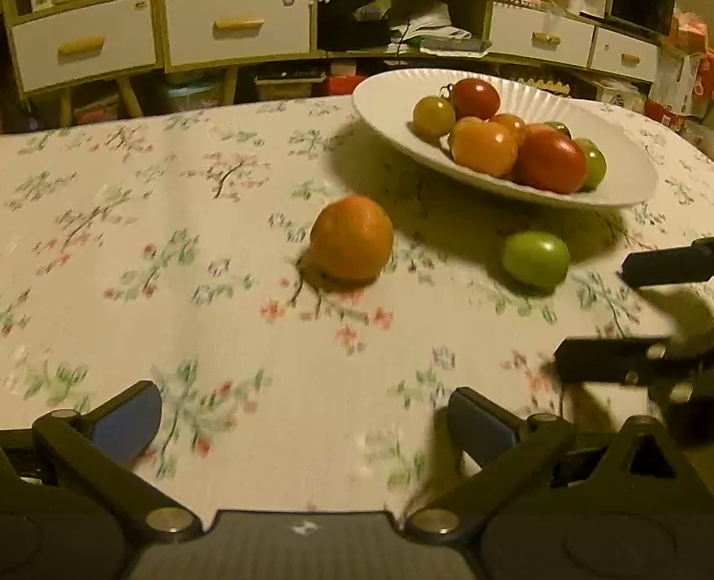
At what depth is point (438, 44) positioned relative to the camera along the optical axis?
3.672 ft

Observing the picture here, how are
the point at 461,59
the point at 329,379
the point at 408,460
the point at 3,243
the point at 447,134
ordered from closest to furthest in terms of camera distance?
1. the point at 408,460
2. the point at 329,379
3. the point at 3,243
4. the point at 447,134
5. the point at 461,59

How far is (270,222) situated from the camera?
0.742ft

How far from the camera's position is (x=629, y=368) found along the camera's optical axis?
0.139 m

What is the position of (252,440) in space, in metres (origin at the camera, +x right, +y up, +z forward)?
(-0.033, -0.049, 0.139)

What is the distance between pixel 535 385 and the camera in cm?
16.6

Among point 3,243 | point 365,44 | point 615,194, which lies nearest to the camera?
point 3,243

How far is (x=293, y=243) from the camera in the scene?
216mm

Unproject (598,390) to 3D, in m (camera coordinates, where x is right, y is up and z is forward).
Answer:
(0.101, -0.041, 0.165)

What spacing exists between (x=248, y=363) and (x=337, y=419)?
3.9 centimetres

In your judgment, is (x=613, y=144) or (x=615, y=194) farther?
(x=613, y=144)

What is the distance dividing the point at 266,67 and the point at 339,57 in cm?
19.6

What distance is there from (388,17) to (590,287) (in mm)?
1124

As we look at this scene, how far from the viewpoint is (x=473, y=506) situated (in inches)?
2.56

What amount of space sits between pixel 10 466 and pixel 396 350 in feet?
0.456

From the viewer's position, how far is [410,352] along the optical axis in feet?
0.570

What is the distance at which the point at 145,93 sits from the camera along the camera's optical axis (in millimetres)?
1019

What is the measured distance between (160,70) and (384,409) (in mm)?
1146

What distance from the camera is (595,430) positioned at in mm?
151

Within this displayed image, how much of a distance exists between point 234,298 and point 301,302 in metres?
0.028

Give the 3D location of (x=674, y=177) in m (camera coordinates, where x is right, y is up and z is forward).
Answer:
(0.300, 0.101, 0.335)

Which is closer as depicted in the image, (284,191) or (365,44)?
(284,191)

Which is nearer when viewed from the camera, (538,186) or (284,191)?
(538,186)
